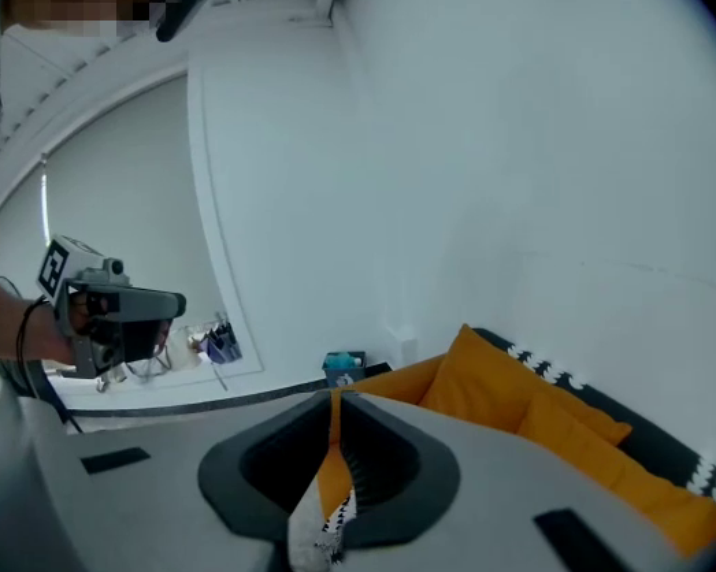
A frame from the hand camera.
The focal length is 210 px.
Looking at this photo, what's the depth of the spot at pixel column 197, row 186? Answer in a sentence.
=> It's about 91.4 centimeters away.
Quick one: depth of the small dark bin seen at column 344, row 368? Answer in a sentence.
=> Its depth is about 122.9 centimeters.
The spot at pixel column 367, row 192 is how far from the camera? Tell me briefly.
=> 124.0 centimeters from the camera.
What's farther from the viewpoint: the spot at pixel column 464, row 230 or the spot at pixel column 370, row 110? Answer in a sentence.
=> That's the spot at pixel column 370, row 110.
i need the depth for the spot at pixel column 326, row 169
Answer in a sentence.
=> The camera is 113.5 centimeters from the spot at pixel column 326, row 169.
